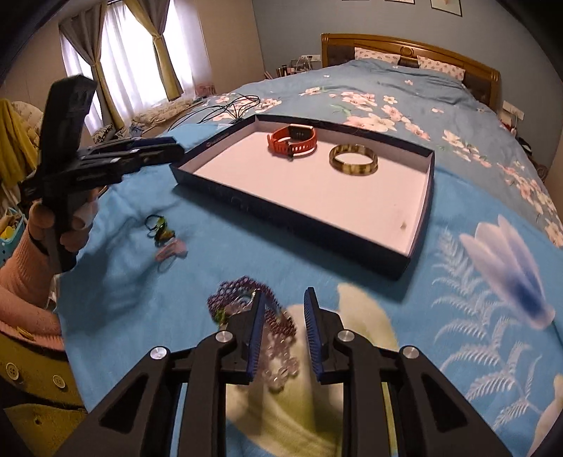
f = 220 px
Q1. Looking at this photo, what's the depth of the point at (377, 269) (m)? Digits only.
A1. 0.15

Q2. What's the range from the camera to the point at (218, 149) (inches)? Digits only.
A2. 12

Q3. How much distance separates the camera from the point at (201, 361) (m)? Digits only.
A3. 0.06

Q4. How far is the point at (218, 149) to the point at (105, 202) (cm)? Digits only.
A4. 23

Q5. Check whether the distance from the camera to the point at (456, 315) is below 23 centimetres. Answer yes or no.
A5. yes

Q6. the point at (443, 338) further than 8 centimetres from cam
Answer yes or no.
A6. yes

